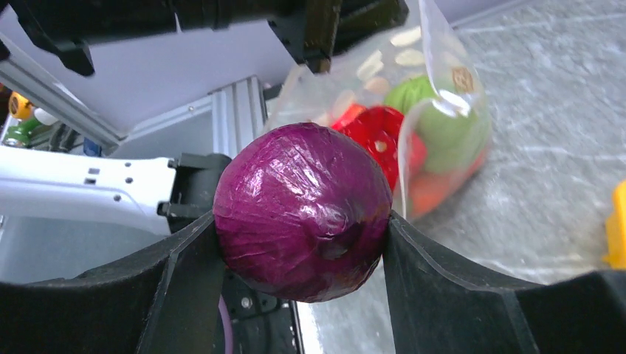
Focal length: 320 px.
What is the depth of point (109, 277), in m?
0.069
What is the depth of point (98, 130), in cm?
56.0
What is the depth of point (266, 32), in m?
0.509
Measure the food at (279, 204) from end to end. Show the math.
Real size ≈ 6.6 cm
Edge pixels: (219, 184), (385, 240)
Size in the image = √((385 - 219)² + (240 - 184)²) = 175 px
